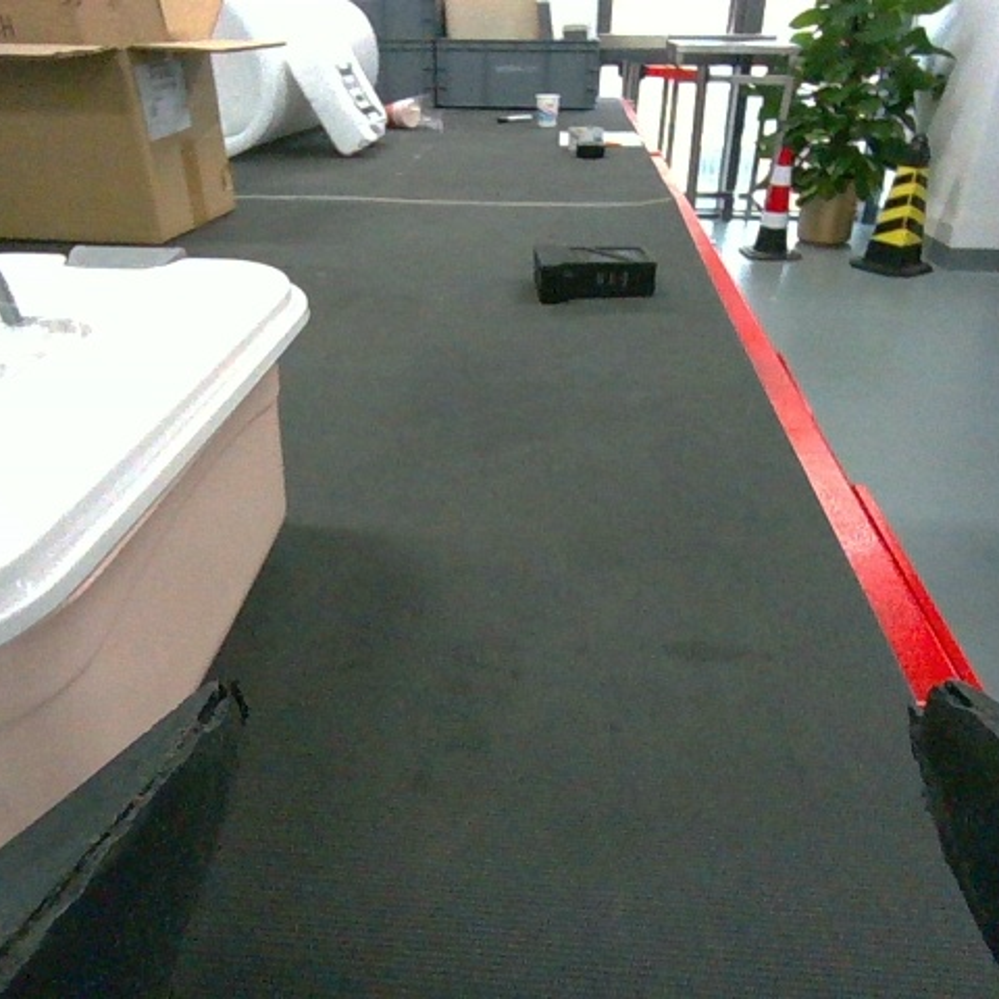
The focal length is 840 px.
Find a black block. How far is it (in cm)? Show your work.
Position in the image: (594, 273)
Opposite edges: (533, 274), (656, 274)
Span in pixels = 656 - 533 = 123 px
Actual span ≈ 14.7 cm
Distance = focal length × actual span / span in pixels = 840 × 14.7 / 123 = 100.4 cm
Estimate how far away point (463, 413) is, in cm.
70.1
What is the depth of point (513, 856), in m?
0.333
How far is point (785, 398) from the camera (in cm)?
72.7
